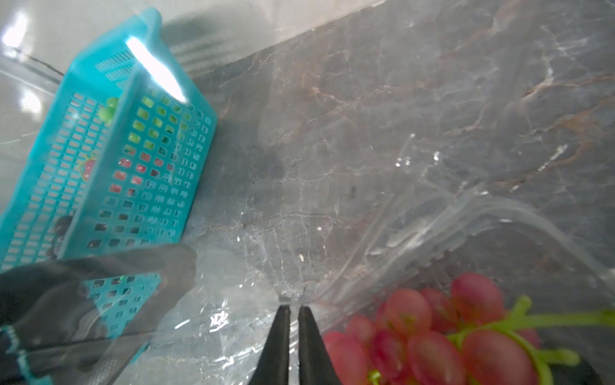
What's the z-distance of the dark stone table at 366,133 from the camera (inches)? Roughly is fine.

7 in

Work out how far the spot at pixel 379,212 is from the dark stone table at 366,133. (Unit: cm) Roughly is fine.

6 cm

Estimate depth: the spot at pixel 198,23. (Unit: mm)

274 mm

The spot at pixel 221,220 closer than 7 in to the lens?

no

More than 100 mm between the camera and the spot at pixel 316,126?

yes

